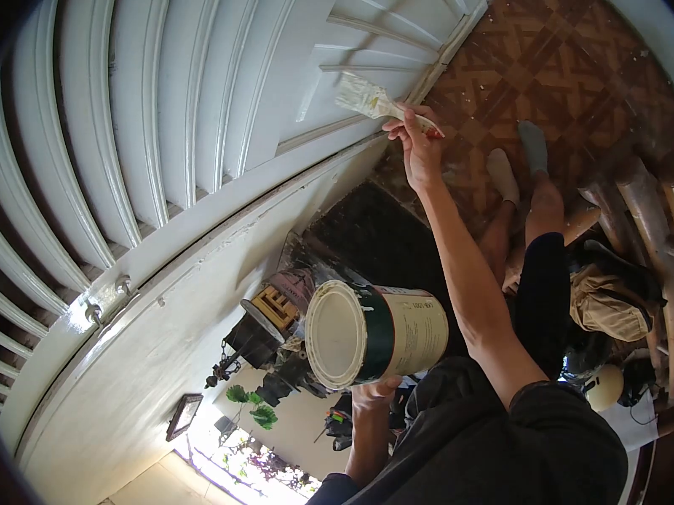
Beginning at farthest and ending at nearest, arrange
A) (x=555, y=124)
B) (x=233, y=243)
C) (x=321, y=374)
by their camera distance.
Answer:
(x=555, y=124), (x=233, y=243), (x=321, y=374)

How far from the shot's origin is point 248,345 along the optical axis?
2.457 feet

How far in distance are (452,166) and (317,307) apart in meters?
0.933

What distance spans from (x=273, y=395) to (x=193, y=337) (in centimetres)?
124.0

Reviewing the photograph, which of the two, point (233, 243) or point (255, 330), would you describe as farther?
point (255, 330)

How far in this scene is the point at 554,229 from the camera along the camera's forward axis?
0.382m

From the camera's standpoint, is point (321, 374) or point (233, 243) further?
point (233, 243)

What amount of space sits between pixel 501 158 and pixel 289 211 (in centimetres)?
78.8

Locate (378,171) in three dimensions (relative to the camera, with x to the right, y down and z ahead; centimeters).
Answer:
(19.4, -38.5, 118.6)

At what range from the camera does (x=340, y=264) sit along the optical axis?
0.887 metres

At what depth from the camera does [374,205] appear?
1116 mm

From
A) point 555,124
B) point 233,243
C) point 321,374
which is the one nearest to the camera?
point 321,374

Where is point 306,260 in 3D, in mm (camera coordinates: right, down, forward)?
(-97, 25, 822)

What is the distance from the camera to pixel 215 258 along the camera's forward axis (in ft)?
1.546

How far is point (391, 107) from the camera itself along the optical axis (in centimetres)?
34.7

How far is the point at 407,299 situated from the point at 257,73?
0.294 metres

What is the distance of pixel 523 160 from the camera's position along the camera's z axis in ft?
2.409

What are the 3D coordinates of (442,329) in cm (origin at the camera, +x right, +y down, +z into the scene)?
(11.9, 8.7, 26.7)

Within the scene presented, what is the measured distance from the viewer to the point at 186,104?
180 mm

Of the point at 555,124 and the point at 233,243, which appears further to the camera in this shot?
the point at 555,124

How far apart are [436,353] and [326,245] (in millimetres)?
712

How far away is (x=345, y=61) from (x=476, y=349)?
1.673 ft

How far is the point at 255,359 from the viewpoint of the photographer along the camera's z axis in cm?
76.1
